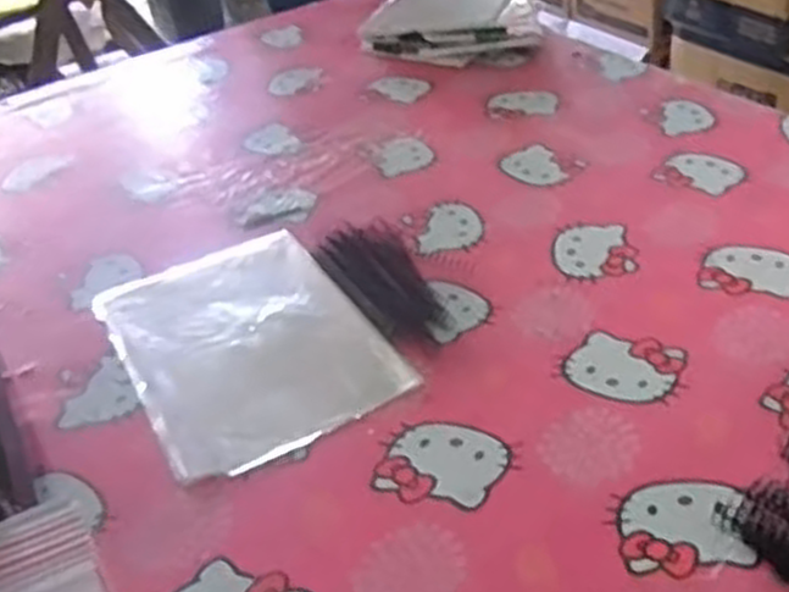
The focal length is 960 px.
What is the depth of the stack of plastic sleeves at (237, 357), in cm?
74.7
